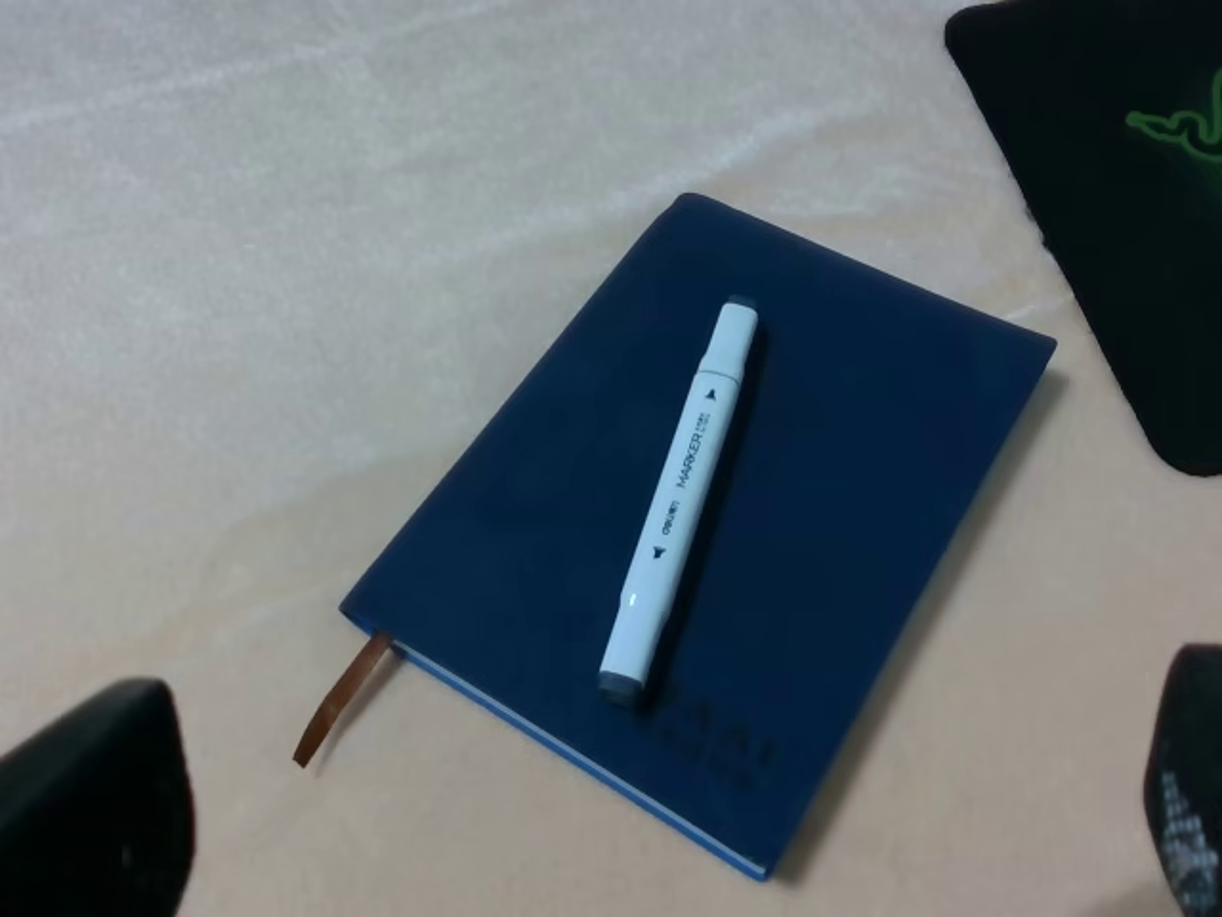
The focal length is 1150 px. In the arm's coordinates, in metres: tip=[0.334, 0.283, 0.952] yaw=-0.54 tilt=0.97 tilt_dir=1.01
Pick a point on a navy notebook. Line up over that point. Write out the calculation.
Navy notebook: pixel (884, 392)
Spot straight below the gripper: below the image
Gap right in the image ≈ 0.095 m
Gap up in the image ≈ 0.191 m
Image right, in the arm's axes = (cos(yaw), sin(yaw)) = (cos(-0.54), sin(-0.54)) = (0.858, -0.514)
Image up, in the arm's axes = (-sin(yaw), cos(yaw)) = (0.514, 0.858)
Move = gap right × image right + gap up × image up = 0.095 × (0.858, -0.514) + 0.191 × (0.514, 0.858) = (0.180, 0.115) m
Target = tip + move = (0.334, 0.283) + (0.180, 0.115) = (0.514, 0.398) m
Length of the move = √(0.180² + 0.115²) = 0.214 m
Lined up before moving (within 0.02 m)? 0.214 ≥ 0.02, so no
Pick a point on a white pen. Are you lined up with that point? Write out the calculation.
White pen: pixel (652, 583)
Spot straight below the gripper: below the image
Gap right in the image ≈ 0.013 m
Gap up in the image ≈ 0.114 m
Image right, in the arm's axes = (cos(yaw), sin(yaw)) = (cos(-0.54), sin(-0.54)) = (0.858, -0.514)
Image up, in the arm's axes = (-sin(yaw), cos(yaw)) = (0.514, 0.858)
Move = gap right × image right + gap up × image up = 0.013 × (0.858, -0.514) + 0.114 × (0.514, 0.858) = (0.070, 0.091) m
Target = tip + move = (0.334, 0.283) + (0.070, 0.091) = (0.404, 0.374) m
Length of the move = √(0.070² + 0.091²) = 0.115 m
Lined up (within 0.02 m)? 0.115 ≥ 0.02, so no
